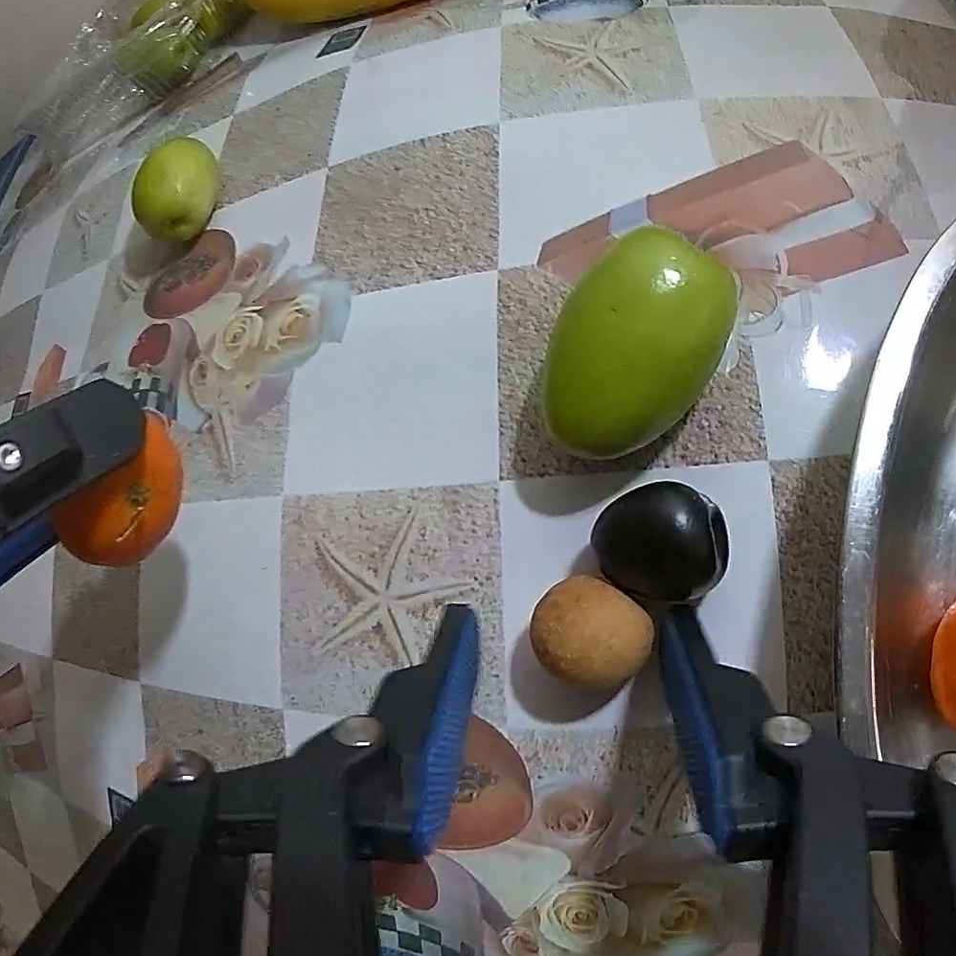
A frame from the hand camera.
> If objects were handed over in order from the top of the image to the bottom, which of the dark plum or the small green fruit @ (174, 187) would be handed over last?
the dark plum
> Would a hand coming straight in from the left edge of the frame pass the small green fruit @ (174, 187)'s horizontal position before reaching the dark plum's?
yes
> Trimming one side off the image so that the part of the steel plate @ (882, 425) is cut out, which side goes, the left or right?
right
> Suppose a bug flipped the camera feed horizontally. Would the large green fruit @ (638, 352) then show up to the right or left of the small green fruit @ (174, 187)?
left
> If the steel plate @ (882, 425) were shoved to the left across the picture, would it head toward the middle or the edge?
the middle
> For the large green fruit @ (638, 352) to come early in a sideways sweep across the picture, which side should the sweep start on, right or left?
right
